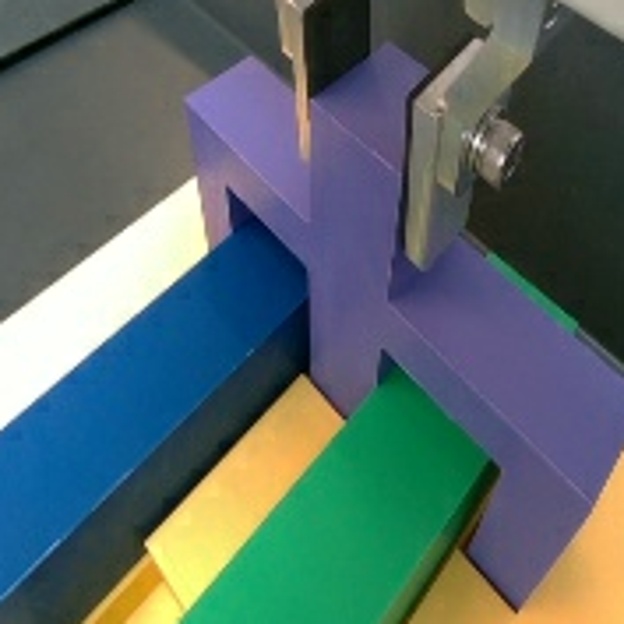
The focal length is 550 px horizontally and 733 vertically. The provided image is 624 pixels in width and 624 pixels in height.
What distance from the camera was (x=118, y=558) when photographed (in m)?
0.176

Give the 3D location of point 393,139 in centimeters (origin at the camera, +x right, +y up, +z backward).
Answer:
(1.9, 3.1, -13.0)

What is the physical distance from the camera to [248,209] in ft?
0.691

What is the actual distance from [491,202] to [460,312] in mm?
170

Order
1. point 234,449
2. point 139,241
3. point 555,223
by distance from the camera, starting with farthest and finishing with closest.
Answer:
point 555,223, point 139,241, point 234,449

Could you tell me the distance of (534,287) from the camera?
0.292 m

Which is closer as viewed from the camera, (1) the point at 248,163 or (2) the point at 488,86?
(2) the point at 488,86

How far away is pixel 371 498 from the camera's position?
0.156 metres

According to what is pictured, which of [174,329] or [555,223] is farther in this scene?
[555,223]

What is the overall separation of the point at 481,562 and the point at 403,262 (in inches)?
3.16

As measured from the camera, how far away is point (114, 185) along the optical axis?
0.344 meters

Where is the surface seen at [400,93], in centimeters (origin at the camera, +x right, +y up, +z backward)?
(2.3, 4.2, -13.9)

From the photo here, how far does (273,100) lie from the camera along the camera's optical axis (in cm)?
19.3

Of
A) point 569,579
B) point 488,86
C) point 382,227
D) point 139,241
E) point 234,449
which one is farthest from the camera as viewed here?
point 139,241

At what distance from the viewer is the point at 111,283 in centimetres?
23.3

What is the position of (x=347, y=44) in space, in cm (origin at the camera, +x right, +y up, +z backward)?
(0.9, 5.1, -13.8)

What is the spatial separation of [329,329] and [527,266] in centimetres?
15.7

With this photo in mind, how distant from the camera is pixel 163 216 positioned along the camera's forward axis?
0.827 ft

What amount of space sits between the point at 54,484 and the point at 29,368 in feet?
0.218

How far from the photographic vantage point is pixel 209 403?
0.175 meters

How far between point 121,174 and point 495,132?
28.9 cm

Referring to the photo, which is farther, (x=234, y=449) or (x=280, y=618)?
(x=234, y=449)

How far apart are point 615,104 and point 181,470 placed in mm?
219
